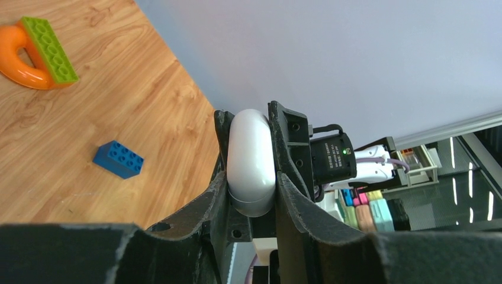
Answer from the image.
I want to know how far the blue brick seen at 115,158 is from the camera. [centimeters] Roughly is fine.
Looks like 41 centimeters.
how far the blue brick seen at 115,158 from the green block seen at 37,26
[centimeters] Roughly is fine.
Looks like 22 centimeters.
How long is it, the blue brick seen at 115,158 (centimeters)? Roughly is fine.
7 centimeters or so.
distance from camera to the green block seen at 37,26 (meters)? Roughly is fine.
Depth: 0.37 meters.
